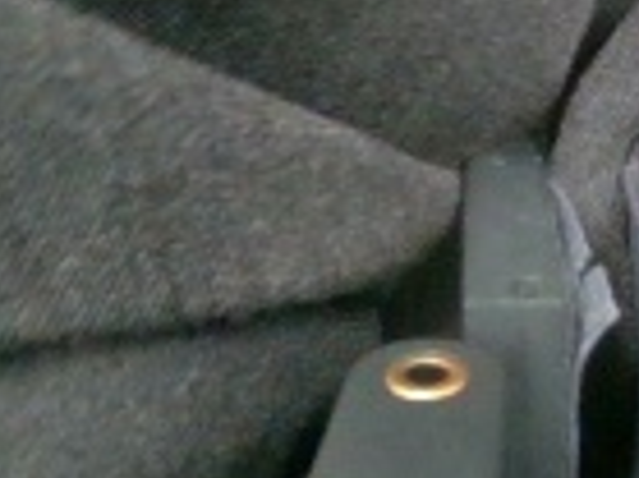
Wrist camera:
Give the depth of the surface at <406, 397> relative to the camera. Roughly 7.0 cm.
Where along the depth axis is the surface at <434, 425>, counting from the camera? Roughly 6.7 cm.
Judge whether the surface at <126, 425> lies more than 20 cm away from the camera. No.
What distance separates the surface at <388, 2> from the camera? Roughly 9.3 cm.
